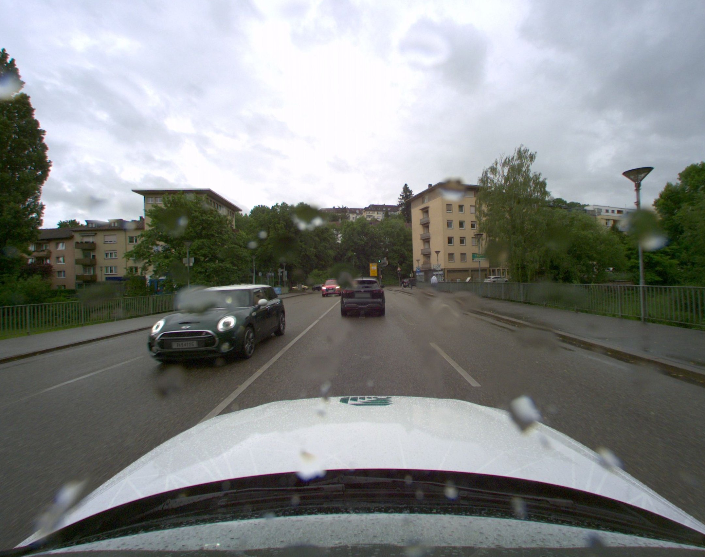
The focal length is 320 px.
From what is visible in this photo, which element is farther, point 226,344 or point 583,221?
point 583,221

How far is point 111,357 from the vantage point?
7.31 meters

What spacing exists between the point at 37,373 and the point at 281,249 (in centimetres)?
4718

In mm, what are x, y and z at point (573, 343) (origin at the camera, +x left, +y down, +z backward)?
(-4907, 1427, -6914)

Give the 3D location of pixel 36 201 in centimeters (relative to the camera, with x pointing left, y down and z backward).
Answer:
(4485, -1081, -4625)

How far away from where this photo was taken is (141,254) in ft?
134

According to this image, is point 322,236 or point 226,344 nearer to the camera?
point 226,344

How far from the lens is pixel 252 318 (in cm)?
667

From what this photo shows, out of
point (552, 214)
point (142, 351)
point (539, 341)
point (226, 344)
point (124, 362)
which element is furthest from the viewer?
point (552, 214)

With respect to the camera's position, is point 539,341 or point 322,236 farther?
point 322,236

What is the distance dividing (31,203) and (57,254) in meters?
18.6

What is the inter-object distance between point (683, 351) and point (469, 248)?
53.1 meters

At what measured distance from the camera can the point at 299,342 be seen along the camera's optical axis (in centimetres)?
759

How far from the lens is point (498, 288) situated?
1838 centimetres

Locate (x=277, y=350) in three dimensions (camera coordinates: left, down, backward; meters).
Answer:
(1.59, 1.52, -6.83)

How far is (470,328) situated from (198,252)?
37949 mm

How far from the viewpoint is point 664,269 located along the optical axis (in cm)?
5243

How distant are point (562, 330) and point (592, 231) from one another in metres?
47.2

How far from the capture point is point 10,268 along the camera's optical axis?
44.5 m

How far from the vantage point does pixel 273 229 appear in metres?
53.4

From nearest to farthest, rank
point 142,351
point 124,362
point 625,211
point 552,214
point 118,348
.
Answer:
1. point 124,362
2. point 142,351
3. point 118,348
4. point 552,214
5. point 625,211

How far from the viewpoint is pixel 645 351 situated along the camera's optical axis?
5.55 metres

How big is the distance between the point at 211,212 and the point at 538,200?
4530cm
